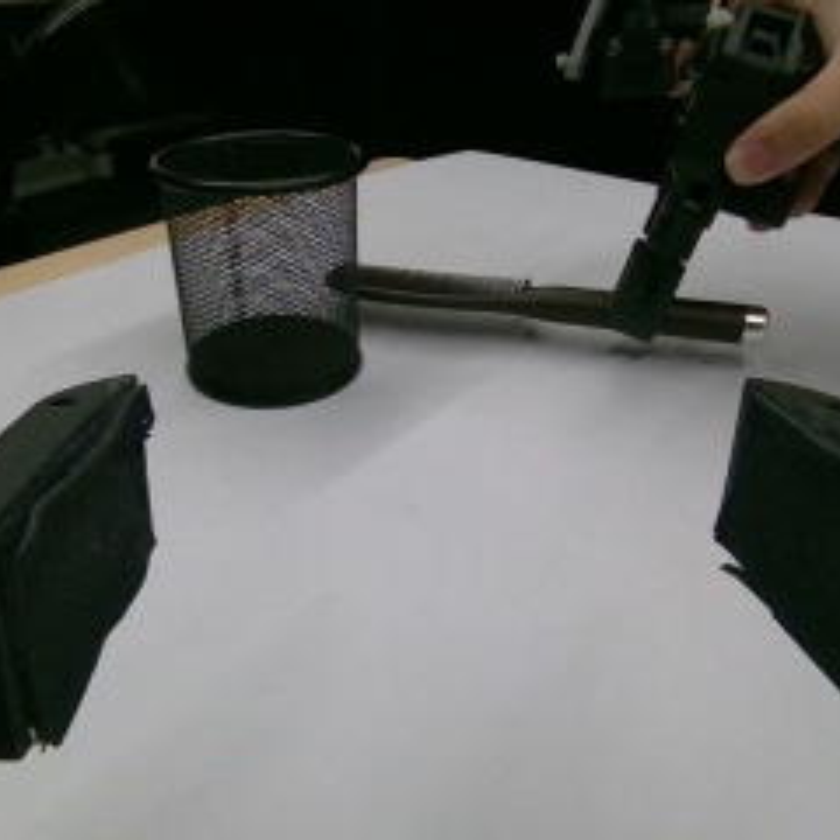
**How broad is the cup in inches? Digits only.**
2.9

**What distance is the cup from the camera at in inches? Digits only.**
11.0

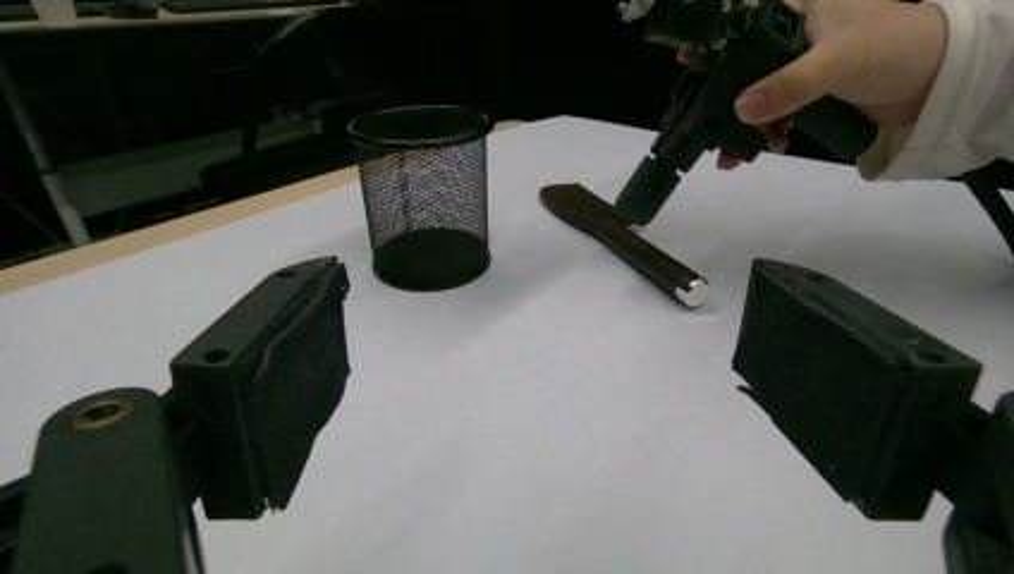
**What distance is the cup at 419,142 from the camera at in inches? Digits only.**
11.2

